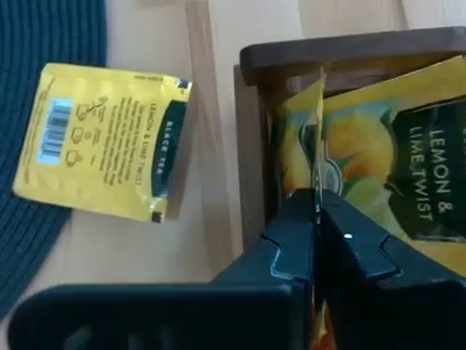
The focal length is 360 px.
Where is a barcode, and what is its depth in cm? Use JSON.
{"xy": [60, 107], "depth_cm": 16.6}
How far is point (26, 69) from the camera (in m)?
0.175
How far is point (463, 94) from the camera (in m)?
0.108
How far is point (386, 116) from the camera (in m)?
0.118
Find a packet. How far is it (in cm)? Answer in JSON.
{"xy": [95, 167], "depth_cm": 15.9}
